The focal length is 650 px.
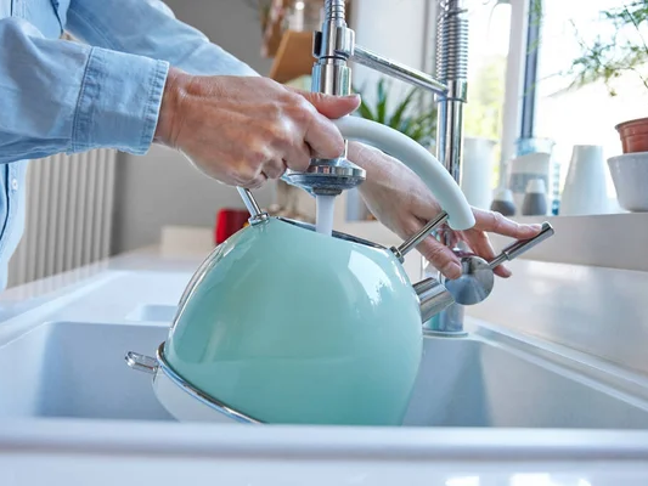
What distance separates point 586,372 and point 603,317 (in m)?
0.10

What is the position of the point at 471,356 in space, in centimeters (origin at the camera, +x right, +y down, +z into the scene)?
(17, 13, 77)

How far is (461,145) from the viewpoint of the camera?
2.46 ft

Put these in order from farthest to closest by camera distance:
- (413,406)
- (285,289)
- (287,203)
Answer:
(287,203) → (413,406) → (285,289)

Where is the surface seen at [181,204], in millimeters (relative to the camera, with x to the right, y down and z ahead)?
(-819, -221, 3730)

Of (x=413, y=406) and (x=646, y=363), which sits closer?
(x=646, y=363)

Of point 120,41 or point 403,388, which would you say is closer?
point 403,388

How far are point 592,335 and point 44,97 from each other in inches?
23.2

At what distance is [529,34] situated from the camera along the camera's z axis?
4.82ft

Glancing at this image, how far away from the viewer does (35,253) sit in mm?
3741

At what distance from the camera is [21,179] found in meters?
0.81

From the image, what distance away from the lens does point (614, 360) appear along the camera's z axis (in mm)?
669

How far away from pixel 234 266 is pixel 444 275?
289mm

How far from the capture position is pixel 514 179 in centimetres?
116

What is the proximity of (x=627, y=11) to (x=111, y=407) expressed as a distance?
2.65 ft

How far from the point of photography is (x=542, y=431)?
1.10 feet

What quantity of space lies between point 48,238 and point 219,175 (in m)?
3.68

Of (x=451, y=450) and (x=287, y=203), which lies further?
(x=287, y=203)

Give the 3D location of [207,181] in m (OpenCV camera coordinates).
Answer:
(-0.66, -0.35, 3.69)

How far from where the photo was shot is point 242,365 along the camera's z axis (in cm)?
42

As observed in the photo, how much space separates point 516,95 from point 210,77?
3.79ft

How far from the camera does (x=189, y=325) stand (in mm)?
456

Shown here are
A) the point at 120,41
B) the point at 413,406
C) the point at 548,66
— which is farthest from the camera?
the point at 548,66
